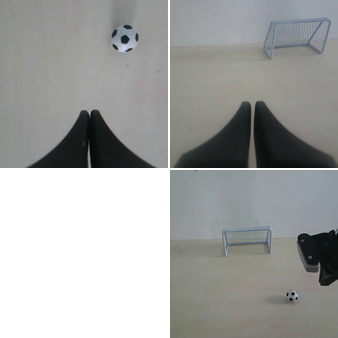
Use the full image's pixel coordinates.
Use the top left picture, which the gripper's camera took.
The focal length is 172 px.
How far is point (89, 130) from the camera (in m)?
0.094
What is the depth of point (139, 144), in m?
0.289
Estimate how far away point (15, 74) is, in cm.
23.2
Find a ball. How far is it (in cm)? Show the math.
Position in the image: (124, 38)
Opposite edges: (115, 29), (133, 48)
Size in pixels = √((133 − 115)² + (48 − 29)²) = 26 px
Actual size ≈ 3.2 cm
Depth = focal length × actual size / size in pixels = 172 × 3.2 / 26 = 21.2 cm
